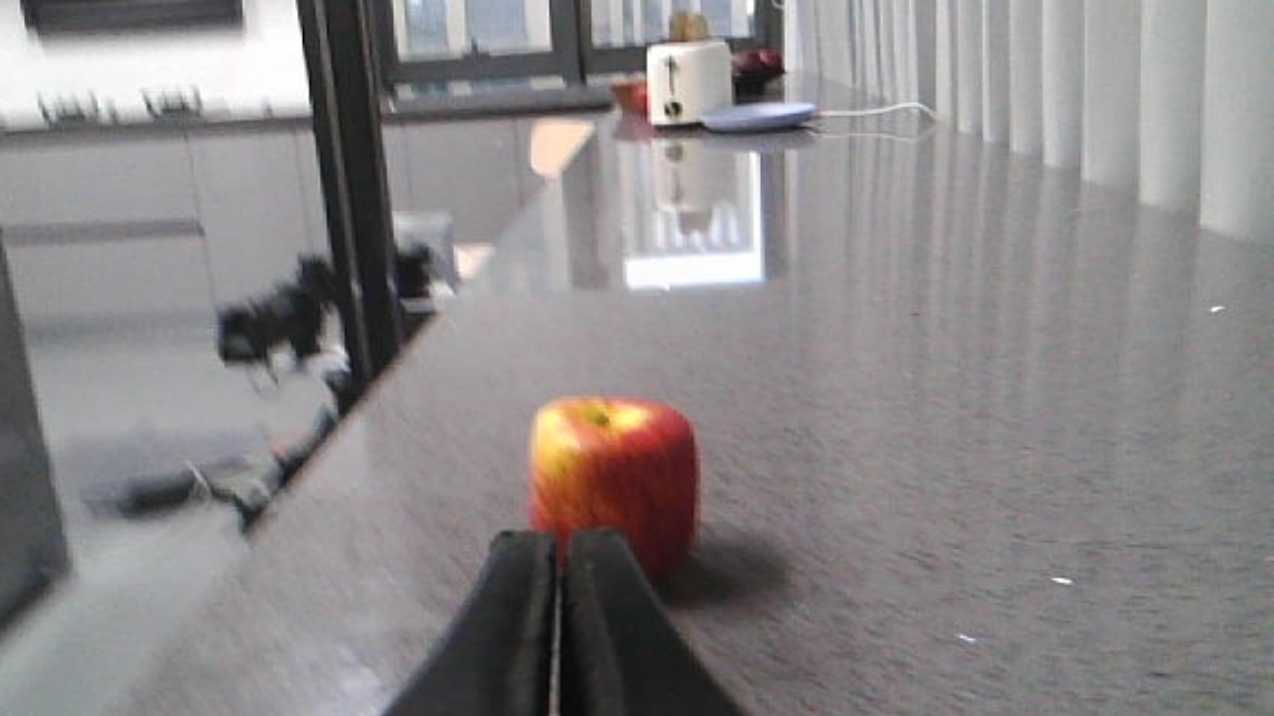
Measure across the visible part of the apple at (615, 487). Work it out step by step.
Physical size ≈ 6.3 cm
Opposite edges: (529, 482), (700, 492)
Size in the image = √((700 - 529)² + (492 - 482)²) = 171 px
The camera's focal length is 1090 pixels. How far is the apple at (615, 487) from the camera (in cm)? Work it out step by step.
Distance from the camera = focal length × physical size / size in the image = 1090 × 6.3 / 171 = 40.2 cm
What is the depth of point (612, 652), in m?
0.093
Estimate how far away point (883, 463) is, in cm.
51.5
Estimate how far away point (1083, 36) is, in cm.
125.6
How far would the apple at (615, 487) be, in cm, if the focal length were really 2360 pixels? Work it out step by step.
Distance from the camera = focal length × physical size / size in the image = 2360 × 6.3 / 171 = 86.9 cm
